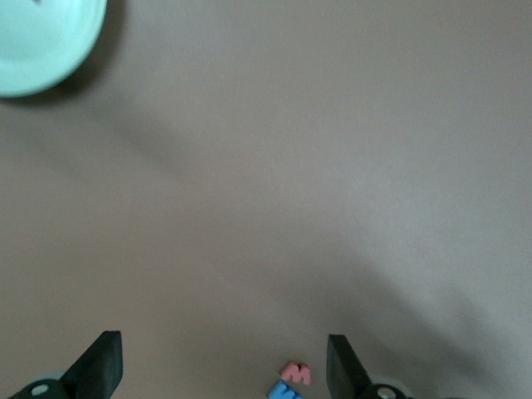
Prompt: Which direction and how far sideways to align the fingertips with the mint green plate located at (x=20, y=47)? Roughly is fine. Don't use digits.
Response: eight inches left

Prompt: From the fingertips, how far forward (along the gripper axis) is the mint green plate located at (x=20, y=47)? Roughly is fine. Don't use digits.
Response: seven inches

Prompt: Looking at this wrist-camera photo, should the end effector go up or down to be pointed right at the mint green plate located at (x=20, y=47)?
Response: up

